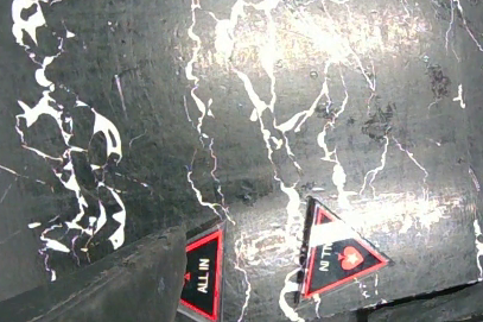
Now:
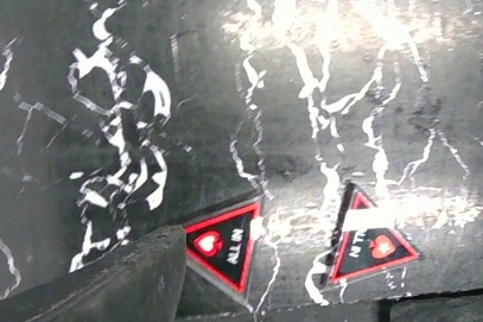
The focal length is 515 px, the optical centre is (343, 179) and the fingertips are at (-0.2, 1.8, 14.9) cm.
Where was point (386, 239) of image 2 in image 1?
[353, 250]
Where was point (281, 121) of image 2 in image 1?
[235, 147]
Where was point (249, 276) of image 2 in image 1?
[222, 303]
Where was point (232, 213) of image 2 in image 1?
[196, 243]
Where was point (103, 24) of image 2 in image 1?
[44, 72]
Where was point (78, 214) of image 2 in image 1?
[41, 263]
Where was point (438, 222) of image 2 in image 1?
[404, 227]
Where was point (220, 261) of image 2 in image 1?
[190, 292]
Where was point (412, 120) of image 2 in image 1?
[365, 130]
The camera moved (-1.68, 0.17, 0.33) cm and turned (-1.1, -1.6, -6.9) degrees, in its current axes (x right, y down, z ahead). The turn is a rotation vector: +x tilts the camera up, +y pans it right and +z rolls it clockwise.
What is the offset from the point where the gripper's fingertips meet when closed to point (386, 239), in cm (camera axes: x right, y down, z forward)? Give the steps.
Same point in image 1: (353, 250)
Lens distortion: small
With the camera's turn undone = (353, 250) rotated by (1.1, 1.6, 6.9) degrees = (359, 242)
Parallax in x = 359 - 386 = -27 px
Pixels from centre = 359 - 343 = 16 px
Depth = (focal length * move right - pixels from centre * move ahead) / parallax = (515 * (-1.68) - 16 * 0.33) / (-27) = (-865.2 - 5.28) / (-27) = -870.48 / (-27) = 32.2 cm
Right of the camera = (x - centre x) * depth / focal length = (386 - 343) * 32.2 / 515 = 2.7 cm
Down from the camera = (y - centre y) * depth / focal length = (239 - 179) * 32.2 / 515 = 3.8 cm
From the fingertips = (right, down, depth) - fingertips = (2.7, 3.8, 32.2) - (-0.2, 1.8, 14.9) = (2.9, 2.0, 17.3) cm
Is that point where the fingertips would close? no
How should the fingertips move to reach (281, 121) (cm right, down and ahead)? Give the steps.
Same point in image 1: (235, 147)
Lens distortion: small
With the camera's turn undone = (235, 147) rotated by (1.1, 1.6, 6.9) degrees = (255, 125)
Parallax in x = 255 - 281 = -26 px
Pixels from centre = 255 - 343 = -88 px
Depth = (focal length * move right - pixels from centre * move ahead) / parallax = (515 * (-1.68) - (-88) * 0.33) / (-26) = (-865.2 - (-29.04)) / (-26) = -836.16 / (-26) = 32.2 cm
Right of the camera = (x - centre x) * depth / focal length = (281 - 343) * 32.2 / 515 = -3.9 cm
Down from the camera = (y - centre y) * depth / focal length = (121 - 179) * 32.2 / 515 = -3.6 cm
From the fingertips = (right, down, depth) - fingertips = (-3.9, -3.6, 32.2) - (-0.2, 1.8, 14.9) = (-3.7, -5.4, 17.3) cm
Is that point where the fingertips would close? no
